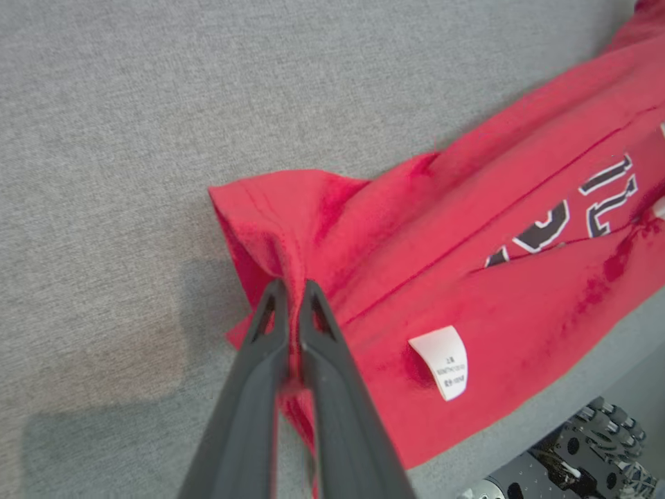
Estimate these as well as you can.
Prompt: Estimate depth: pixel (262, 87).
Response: about 6.3 inches

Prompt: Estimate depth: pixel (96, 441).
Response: about 5.1 inches

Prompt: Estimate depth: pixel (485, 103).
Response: about 8.2 inches

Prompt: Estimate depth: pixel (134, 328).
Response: about 5.3 inches

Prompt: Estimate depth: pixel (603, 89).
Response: about 7.7 inches

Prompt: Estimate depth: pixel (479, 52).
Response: about 8.3 inches

